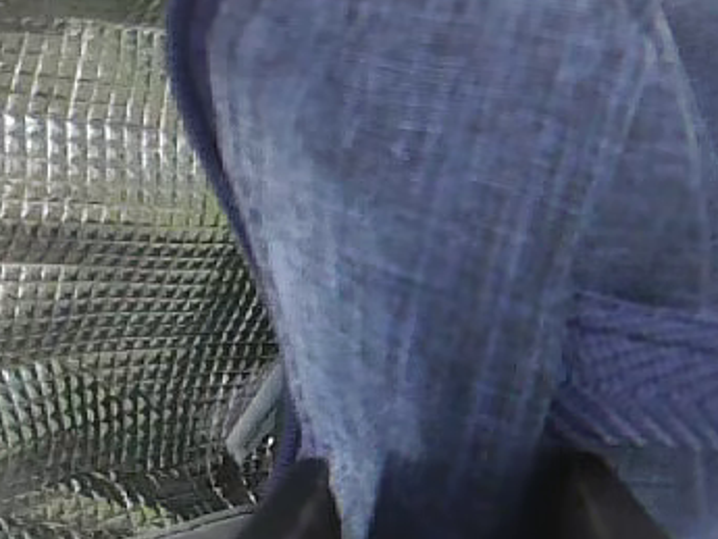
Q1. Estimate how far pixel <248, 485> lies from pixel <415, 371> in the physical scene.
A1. About 17.0cm.

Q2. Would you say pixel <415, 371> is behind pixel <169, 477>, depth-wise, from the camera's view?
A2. Nope.

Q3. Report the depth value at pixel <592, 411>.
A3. Somewhere near 10.7cm.

